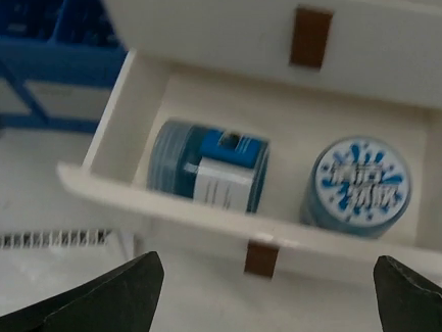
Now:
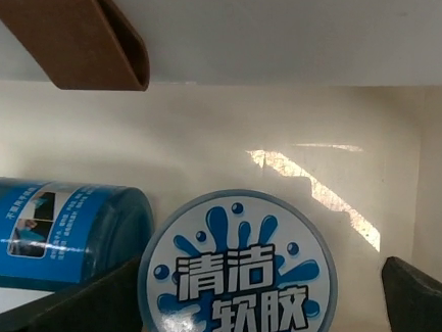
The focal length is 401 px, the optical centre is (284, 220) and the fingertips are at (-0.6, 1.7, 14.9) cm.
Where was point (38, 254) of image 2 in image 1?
[232, 151]
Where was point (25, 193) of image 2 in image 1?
[219, 131]
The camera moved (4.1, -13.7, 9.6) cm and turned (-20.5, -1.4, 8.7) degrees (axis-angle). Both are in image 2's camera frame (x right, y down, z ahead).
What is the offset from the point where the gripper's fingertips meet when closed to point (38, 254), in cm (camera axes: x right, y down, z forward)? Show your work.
In image 1: (232, 151)
Lens distortion: small
With the camera's turn undone = (232, 151) rotated by (20.5, 1.4, -8.7) degrees = (213, -3)
Disparity in y = -3 - 254 = -257 px
Pixels from centre = -3 - 220 = -223 px
Depth = (focal length × move down - pixels from centre × move ahead) / disparity = (401 × (-13.7) - (-223) × 9.6) / (-257) = (-5493.7 - (-2140.8)) / (-257) = -3352.9 / (-257) = 13.0 cm
Right of the camera = (x - centre x) × depth / focal length = (38 - 284) × 13.0 / 401 = -8.0 cm
Down from the camera = (y - centre y) × depth / focal length = (254 - 220) × 13.0 / 401 = 1.1 cm
Offset = (right, down, depth) - fingertips = (-8.0, 1.1, 13.0) - (-0.6, 1.7, 14.9) = (-7.4, -0.6, -1.9) cm
Would closing now pinch that exact spot? no
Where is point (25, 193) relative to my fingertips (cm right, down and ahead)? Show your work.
In image 1: (219, 131)
Lens distortion: small
With the camera's turn undone = (219, 131) rotated by (20.5, 1.4, -8.7) degrees = (193, -26)
Disparity in y = -26 - 193 = -219 px
Pixels from centre = -26 - 220 = -246 px
Depth = (focal length × move down - pixels from centre × move ahead) / disparity = (401 × (-13.7) - (-246) × 9.6) / (-219) = (-5493.7 - (-2361.6)) / (-219) = -3132.1 / (-219) = 14.3 cm
Right of the camera ≈ -9.4 cm
Down from the camera ≈ -1.0 cm
Offset = (right, down, depth) - fingertips = (-9.4, -1.0, 14.3) - (-0.6, 1.7, 14.9) = (-8.8, -2.7, -0.6) cm
Would closing now pinch that exact spot? no
